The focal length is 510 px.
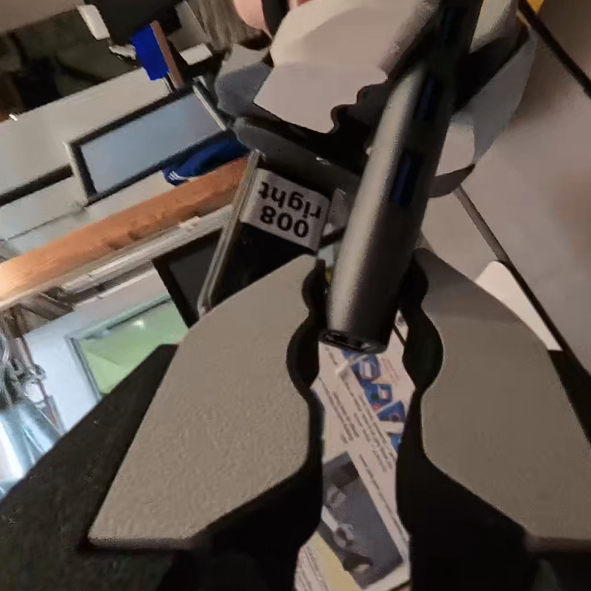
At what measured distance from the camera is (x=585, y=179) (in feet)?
1.176

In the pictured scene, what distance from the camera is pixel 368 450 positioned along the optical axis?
1.710ft

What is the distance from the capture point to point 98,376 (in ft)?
16.993

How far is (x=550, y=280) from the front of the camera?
46.5 cm

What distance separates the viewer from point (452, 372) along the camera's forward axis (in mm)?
86

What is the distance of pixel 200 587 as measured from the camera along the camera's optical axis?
0.214 feet

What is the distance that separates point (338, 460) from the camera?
1.747 ft

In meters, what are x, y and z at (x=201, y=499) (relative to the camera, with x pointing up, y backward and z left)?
(-0.027, -0.070, 0.011)

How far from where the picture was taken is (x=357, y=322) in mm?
104

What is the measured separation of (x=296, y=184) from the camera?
25.0 cm

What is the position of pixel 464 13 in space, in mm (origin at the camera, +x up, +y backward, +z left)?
(66, -112, -40)

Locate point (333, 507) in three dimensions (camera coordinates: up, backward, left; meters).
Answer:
(-0.219, -0.528, -0.046)
